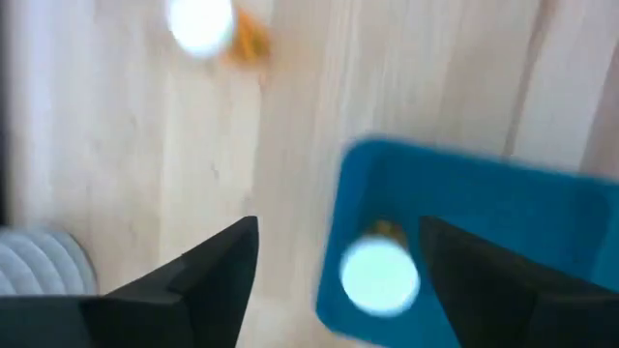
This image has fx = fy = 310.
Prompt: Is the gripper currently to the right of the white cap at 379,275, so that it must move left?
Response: No

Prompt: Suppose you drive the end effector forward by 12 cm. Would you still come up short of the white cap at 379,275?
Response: No

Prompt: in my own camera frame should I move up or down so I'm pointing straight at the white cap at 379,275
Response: Down

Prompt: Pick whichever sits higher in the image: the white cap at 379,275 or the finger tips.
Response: The finger tips

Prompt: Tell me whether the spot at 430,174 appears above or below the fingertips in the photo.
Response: Above

